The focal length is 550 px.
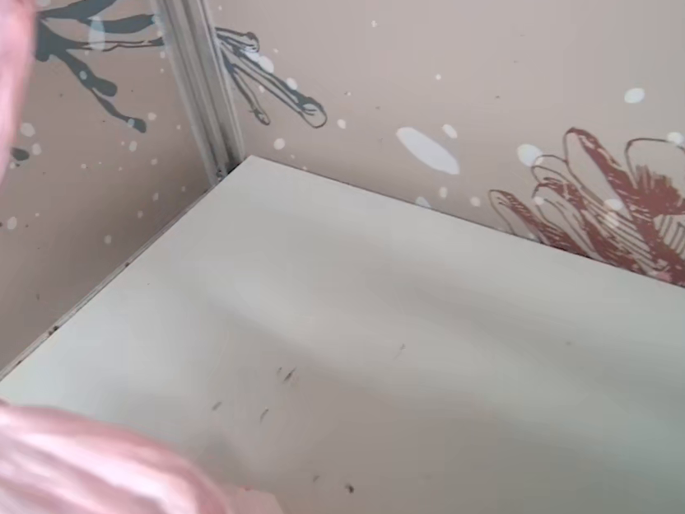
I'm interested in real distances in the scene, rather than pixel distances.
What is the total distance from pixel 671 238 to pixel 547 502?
0.22 meters

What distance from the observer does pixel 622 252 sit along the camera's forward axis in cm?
49.7

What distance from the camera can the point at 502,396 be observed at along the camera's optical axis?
1.364 ft

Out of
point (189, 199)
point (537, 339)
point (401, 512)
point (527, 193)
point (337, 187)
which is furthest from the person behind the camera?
point (189, 199)

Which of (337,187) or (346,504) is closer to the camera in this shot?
(346,504)

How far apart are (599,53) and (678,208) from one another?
120 mm

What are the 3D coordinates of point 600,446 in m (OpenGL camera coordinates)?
(0.156, -0.112, -0.385)

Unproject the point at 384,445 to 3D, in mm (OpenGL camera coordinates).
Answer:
(26, -122, -395)

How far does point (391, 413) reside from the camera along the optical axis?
1.355 feet

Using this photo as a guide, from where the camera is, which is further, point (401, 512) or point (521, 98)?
point (521, 98)

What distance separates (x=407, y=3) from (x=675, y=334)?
0.30 metres

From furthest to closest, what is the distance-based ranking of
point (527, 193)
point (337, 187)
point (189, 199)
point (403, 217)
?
point (189, 199)
point (337, 187)
point (403, 217)
point (527, 193)

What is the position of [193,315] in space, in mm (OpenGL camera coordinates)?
(-142, -51, -502)

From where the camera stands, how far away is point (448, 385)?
42.5 centimetres

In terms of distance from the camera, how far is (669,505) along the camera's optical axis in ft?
1.17

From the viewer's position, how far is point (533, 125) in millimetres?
478

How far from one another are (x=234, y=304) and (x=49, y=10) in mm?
313

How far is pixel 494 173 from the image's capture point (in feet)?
1.71

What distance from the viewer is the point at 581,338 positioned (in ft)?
1.45

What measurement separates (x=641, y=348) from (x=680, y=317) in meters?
0.04

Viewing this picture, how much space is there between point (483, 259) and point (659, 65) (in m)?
0.17

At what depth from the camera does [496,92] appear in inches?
18.86

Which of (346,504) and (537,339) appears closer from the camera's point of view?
(346,504)
